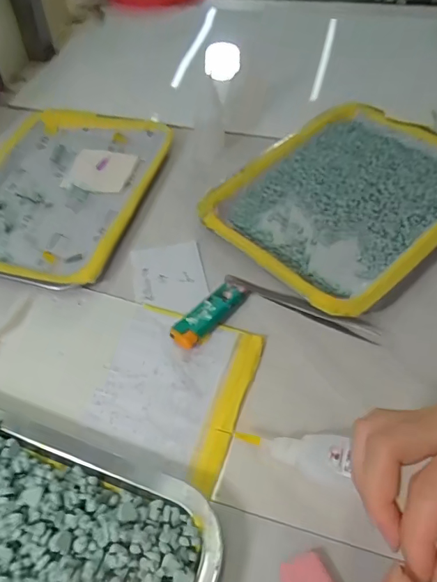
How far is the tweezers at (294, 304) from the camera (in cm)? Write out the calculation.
Opposite edges: (224, 278), (380, 336)
Real size across the line of sight ≈ 13.8 cm
Apparent size = √((380 − 224)² + (336 − 278)²) = 166 px
Focal length ≈ 470 px
Depth = focal length × real size / apparent size = 470 × 13.8 / 166 = 39.1 cm
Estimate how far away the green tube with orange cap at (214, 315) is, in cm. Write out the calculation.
Opposite edges: (176, 343), (241, 287)
Real size across the line of sight ≈ 7.1 cm
Apparent size = √((241 − 176)² + (343 − 287)²) = 86 px
Depth = focal length × real size / apparent size = 470 × 7.1 / 86 = 38.8 cm
